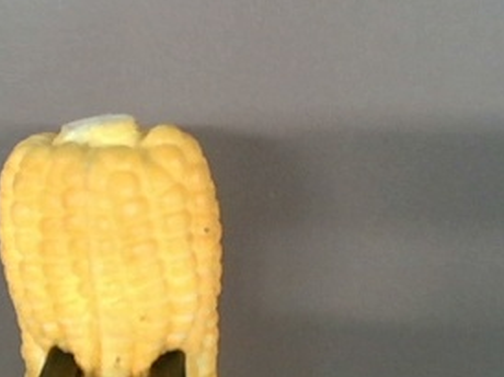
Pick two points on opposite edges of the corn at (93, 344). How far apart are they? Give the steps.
Actual size ≈ 4.4 cm
Edge pixels: (22, 344), (216, 344)
Size in the image = 216 - 22 = 194 px
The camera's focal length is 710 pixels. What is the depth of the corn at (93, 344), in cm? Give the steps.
Distance = focal length · actual size / size in the image = 710 · 4.4 / 194 = 16.1 cm
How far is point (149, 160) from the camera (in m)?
0.156
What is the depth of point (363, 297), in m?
0.193
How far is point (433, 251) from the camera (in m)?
0.191
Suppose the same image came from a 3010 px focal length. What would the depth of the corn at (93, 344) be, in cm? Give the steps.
Distance = focal length · actual size / size in the image = 3010 · 4.4 / 194 = 68.3 cm
